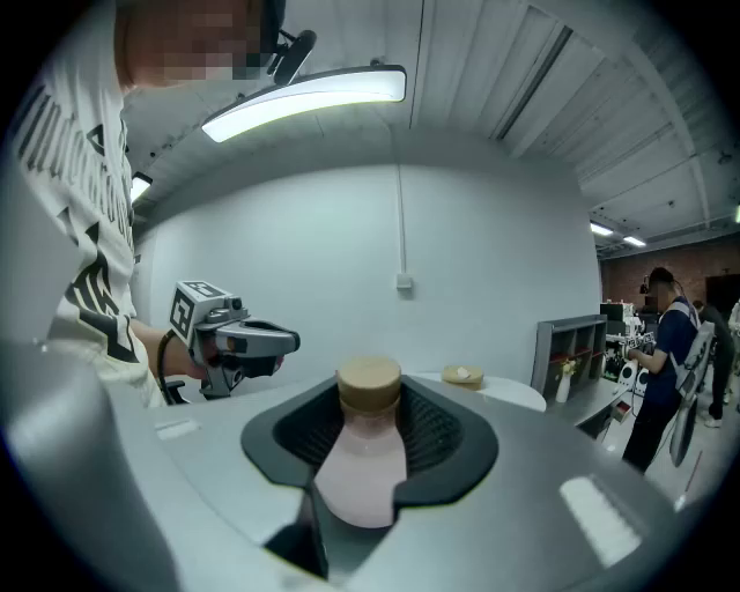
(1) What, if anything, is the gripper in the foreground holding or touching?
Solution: It is holding a pale pinkish bottle-like object with a tan top between its dark jaws.
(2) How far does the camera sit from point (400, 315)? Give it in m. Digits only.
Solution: 1.093
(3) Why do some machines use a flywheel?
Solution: A flywheel stores rotational energy and helps keep the machine's speed steady.
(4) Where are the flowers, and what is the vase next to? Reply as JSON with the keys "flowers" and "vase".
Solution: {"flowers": "in the vase", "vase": "next to the grey shelf unit"}
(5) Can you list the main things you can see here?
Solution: Gripper jaws, bottle-like object, another handheld gripper device, people, shelf unit, vase with flowers, ceiling lights, wall outlet box
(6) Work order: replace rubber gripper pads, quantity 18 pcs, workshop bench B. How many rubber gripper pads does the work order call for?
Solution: 18 pcs
